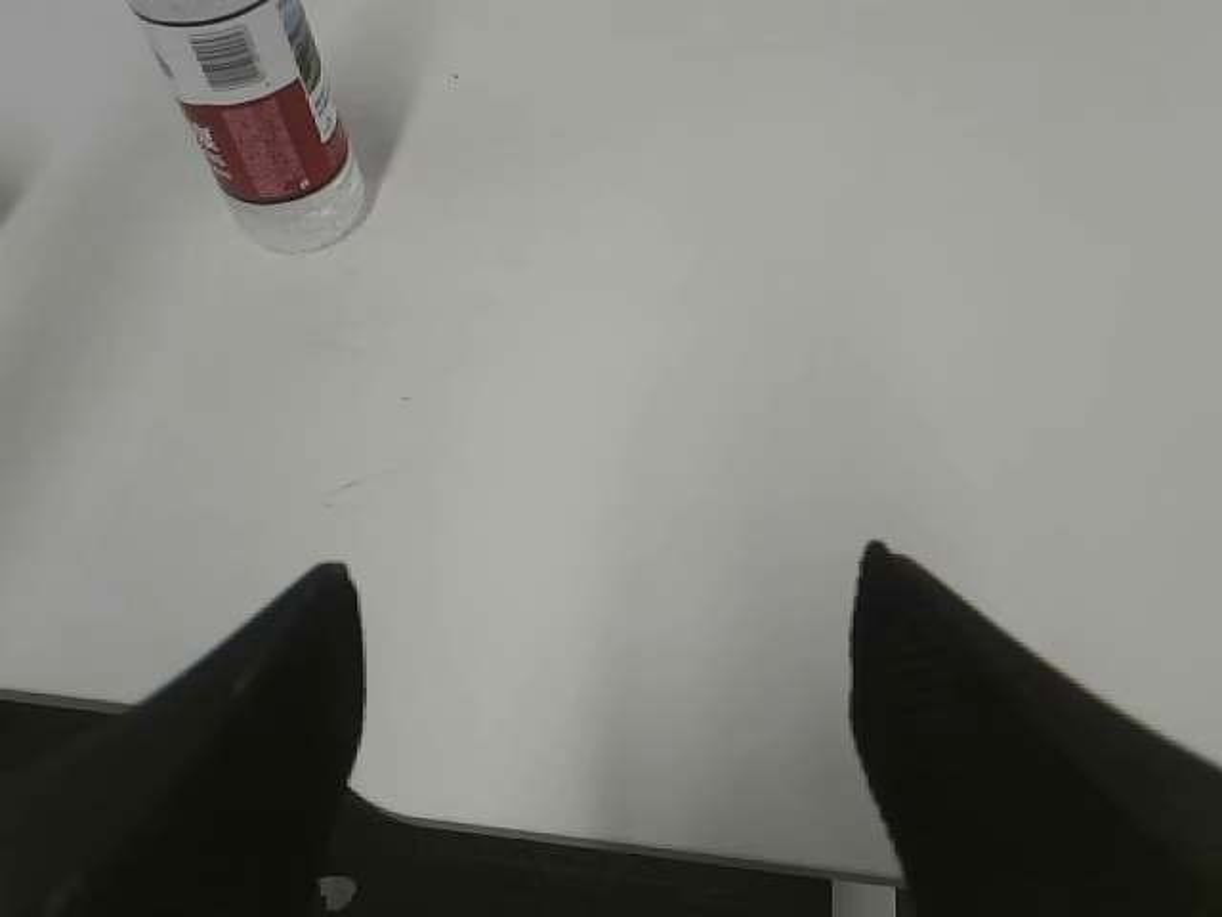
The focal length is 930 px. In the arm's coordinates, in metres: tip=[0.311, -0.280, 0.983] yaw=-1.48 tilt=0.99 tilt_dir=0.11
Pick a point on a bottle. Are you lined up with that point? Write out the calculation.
Bottle: at (264, 119)
Going straight down, the gripper lands at: (616, 865)
Error right in the image ≈ -0.139 m
Error up in the image ≈ 0.273 m
Image right, in the arm's axes = (cos(yaw), sin(yaw)) = (cos(-1.48), sin(-1.48)) = (0.091, -0.996)
Image up, in the arm's axes = (-sin(yaw), cos(yaw)) = (0.996, 0.091)
Move = error right * image right + error up * image up = -0.139 * (0.091, -0.996) + 0.273 * (0.996, 0.091) = (0.259, 0.163) m
Goal = tip + move = (0.311, -0.280) + (0.259, 0.163) = (0.570, -0.117) m
Length of the move = sqrt(0.259^2 + 0.163^2) = 0.306 m
Lined up (within 0.02 m)? 0.306 >= 0.02, so no
